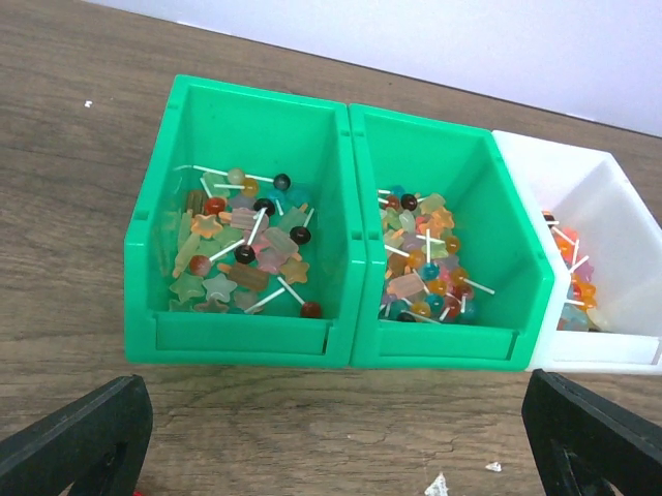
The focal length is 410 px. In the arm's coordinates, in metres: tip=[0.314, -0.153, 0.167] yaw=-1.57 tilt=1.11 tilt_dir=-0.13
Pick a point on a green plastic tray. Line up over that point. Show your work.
Green plastic tray: pixel (426, 155)
Spot straight below the gripper: (263, 488)
Gap right in the image ~ 0.101 m
Gap up in the image ~ 0.231 m
Image right, in the arm's axes = (cos(yaw), sin(yaw)) = (cos(-1.57), sin(-1.57)) = (0.001, -1.000)
Image up, in the arm's axes = (-sin(yaw), cos(yaw)) = (1.000, 0.001)
Move = gap right * image right + gap up * image up = 0.101 * (0.001, -1.000) + 0.231 * (1.000, 0.001) = (0.231, -0.101) m
New position = tip + move = (0.314, -0.153) + (0.231, -0.101) = (0.545, -0.254) m
Length of the move = sqrt(0.231**2 + (-0.101)**2) = 0.252 m
Already lined up (within 0.02 m)? 0.252 >= 0.02, so no
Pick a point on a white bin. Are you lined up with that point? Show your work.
White bin: pixel (577, 183)
Spot straight below the gripper: (263, 488)
Gap right in the image ~ 0.253 m
Gap up in the image ~ 0.241 m
Image right, in the arm's axes = (cos(yaw), sin(yaw)) = (cos(-1.57), sin(-1.57)) = (0.001, -1.000)
Image up, in the arm's axes = (-sin(yaw), cos(yaw)) = (1.000, 0.001)
Move = gap right * image right + gap up * image up = 0.253 * (0.001, -1.000) + 0.241 * (1.000, 0.001) = (0.241, -0.253) m
New position = tip + move = (0.314, -0.153) + (0.241, -0.253) = (0.555, -0.406) m
Length of the move = sqrt(0.241**2 + (-0.253)**2) = 0.349 m
Lined up (within 0.02 m)? 0.349 >= 0.02, so no
